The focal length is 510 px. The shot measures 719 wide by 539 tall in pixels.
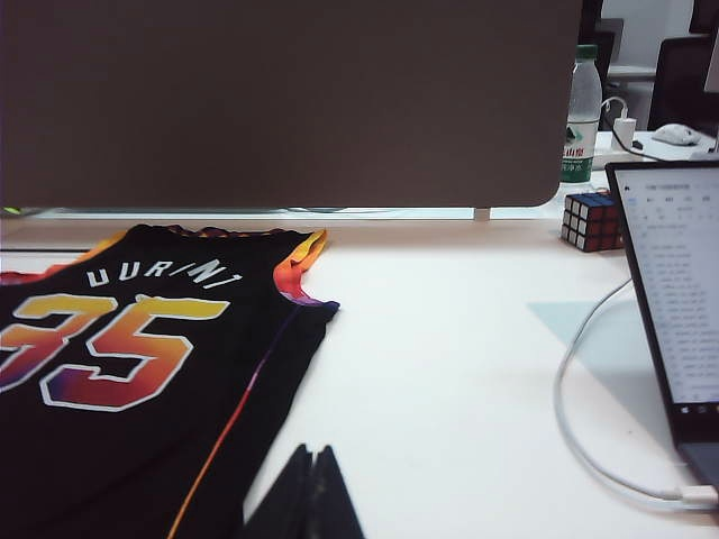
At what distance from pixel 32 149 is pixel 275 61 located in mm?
396

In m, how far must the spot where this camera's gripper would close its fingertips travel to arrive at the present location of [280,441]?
0.267

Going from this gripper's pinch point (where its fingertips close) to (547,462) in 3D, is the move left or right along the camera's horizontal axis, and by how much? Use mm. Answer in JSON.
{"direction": "right", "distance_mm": 123}

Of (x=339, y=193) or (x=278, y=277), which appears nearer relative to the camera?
(x=278, y=277)

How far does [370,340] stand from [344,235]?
27.6 cm

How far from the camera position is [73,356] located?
44.8cm

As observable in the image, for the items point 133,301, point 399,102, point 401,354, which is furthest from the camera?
point 399,102

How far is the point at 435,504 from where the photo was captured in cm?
29.6

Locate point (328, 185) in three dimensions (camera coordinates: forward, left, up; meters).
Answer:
(0.734, 0.054, 0.118)

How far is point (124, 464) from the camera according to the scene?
0.323 metres

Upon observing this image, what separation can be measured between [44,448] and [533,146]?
62.1cm

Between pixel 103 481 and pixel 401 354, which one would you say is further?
pixel 401 354

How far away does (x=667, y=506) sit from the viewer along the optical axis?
0.288 metres

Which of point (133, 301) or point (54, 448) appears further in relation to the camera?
point (133, 301)

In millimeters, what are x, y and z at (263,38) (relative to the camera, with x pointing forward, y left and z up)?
(646, 129, 288)

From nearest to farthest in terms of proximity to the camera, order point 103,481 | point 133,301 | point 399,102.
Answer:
point 103,481
point 133,301
point 399,102

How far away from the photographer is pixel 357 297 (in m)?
0.536

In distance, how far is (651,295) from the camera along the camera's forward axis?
346 millimetres

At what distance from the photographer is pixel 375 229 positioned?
28.41 inches

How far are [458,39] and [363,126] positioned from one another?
0.520 feet

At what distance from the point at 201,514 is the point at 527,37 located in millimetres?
604

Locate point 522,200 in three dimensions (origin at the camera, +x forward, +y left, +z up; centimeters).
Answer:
(71.9, -22.0, 9.5)

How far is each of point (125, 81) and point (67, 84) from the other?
0.274 ft

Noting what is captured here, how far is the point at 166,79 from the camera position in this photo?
68.2cm

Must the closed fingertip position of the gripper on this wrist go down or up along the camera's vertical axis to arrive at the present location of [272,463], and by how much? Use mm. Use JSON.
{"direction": "down", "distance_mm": 88}

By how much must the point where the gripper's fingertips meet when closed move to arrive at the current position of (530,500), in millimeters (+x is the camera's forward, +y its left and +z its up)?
(201, -104, -97)

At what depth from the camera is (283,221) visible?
2.515 feet
